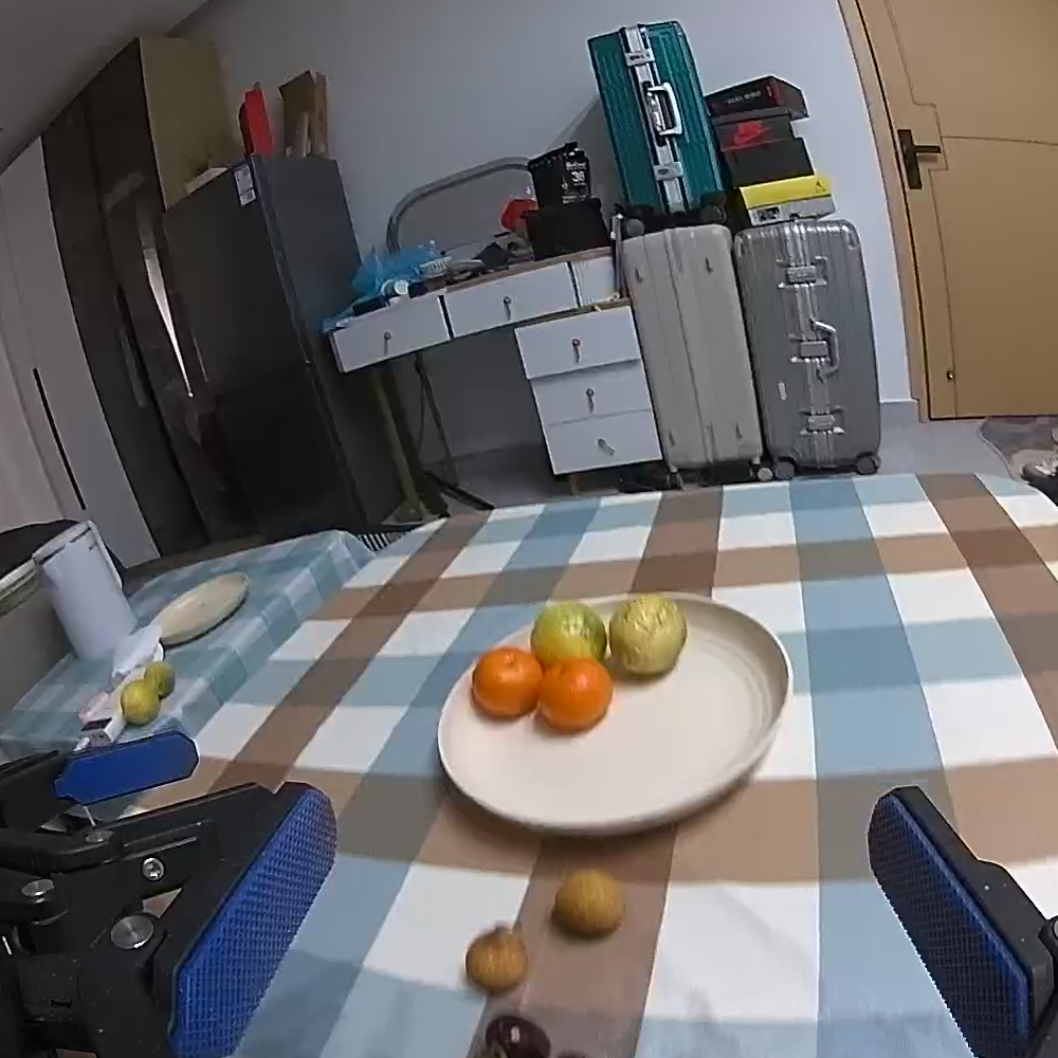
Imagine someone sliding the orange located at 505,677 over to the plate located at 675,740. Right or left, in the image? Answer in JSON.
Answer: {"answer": "right"}
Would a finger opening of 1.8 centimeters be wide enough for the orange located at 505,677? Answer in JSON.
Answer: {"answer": false}
